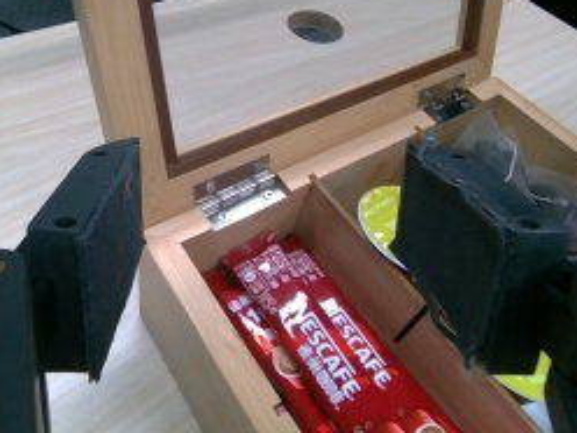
the hinge at <243, 192> width, estimated (cm): 1.9
closest between the hinge at <243, 192> and the wooden tea box: hinge
